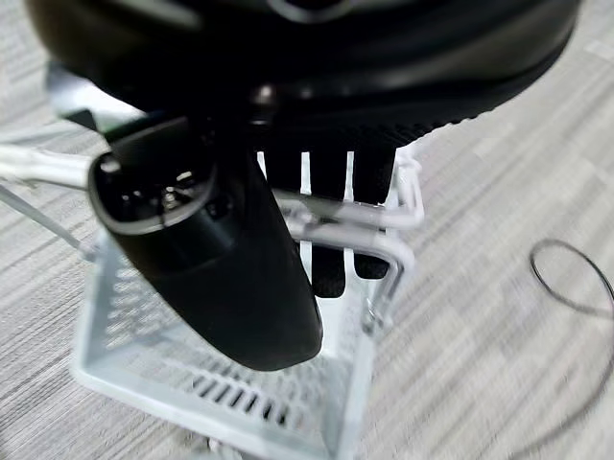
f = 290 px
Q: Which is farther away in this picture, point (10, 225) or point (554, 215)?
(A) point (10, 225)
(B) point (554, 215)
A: (A)
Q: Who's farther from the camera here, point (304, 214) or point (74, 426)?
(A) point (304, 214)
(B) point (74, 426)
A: (B)
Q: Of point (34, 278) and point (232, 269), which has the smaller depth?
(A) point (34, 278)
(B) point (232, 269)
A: (B)
